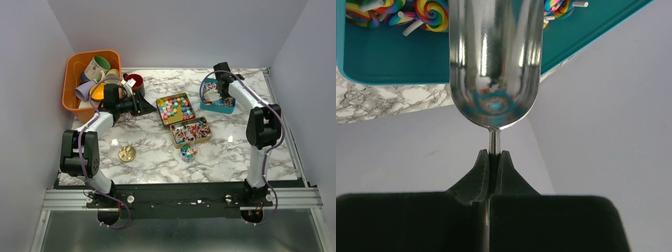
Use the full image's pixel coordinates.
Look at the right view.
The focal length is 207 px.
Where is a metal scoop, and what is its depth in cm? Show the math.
Position in the image: (493, 63)
Opposite edges: (452, 98), (535, 98)
Size in pixels = 535 - 452 = 83 px
Real size ~ 5.2 cm
Depth = focal length * real size / size in pixels = 207 * 5.2 / 83 = 13.0 cm
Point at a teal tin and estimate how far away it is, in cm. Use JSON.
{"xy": [388, 68], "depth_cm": 13.9}
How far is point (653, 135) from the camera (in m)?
0.303
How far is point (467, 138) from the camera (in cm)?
46.7
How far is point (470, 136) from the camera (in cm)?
47.1
